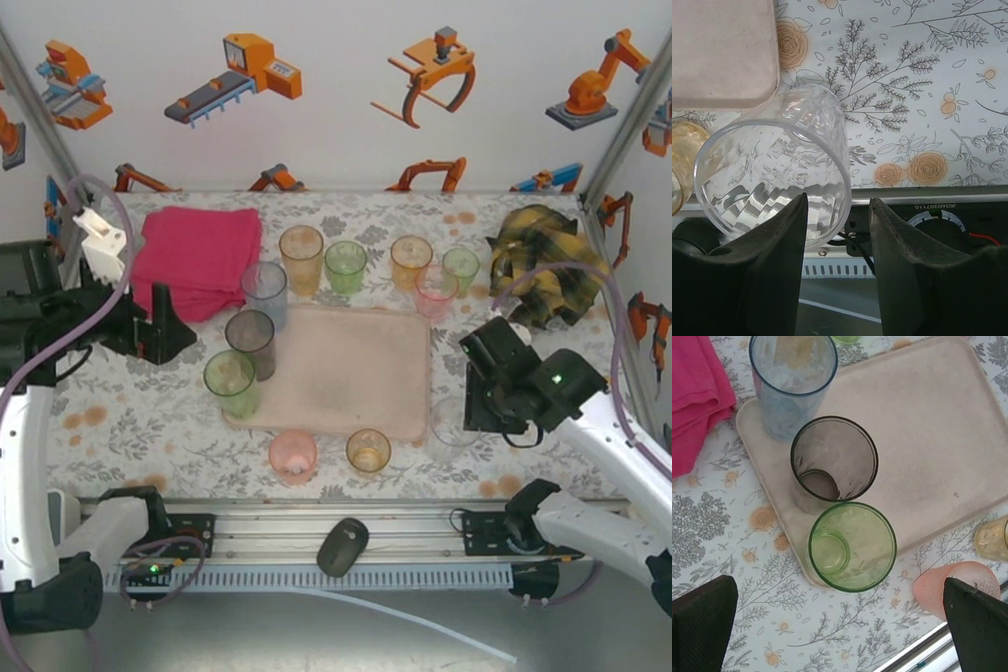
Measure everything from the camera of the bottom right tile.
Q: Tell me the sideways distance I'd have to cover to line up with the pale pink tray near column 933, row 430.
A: I'd say 13.8 cm to the right.
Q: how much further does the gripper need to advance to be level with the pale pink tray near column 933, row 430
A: 36.3 cm in the pointing direction.
